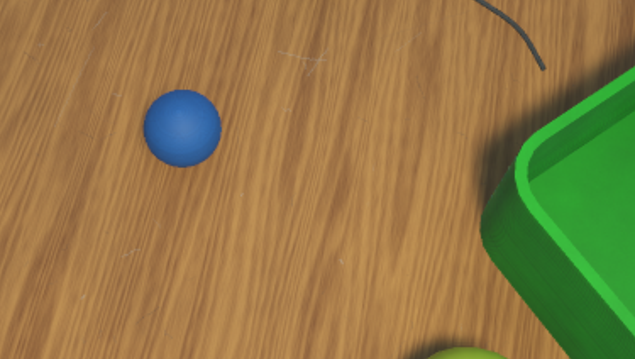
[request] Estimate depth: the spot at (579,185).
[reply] The depth is 50.8 cm.
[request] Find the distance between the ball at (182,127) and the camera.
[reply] I'd estimate 47.1 cm.
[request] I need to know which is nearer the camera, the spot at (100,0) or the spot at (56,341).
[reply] Looks like the spot at (56,341).
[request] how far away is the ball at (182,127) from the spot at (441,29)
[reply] About 17.3 cm, straight-line.
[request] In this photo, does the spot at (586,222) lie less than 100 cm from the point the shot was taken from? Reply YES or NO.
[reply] YES
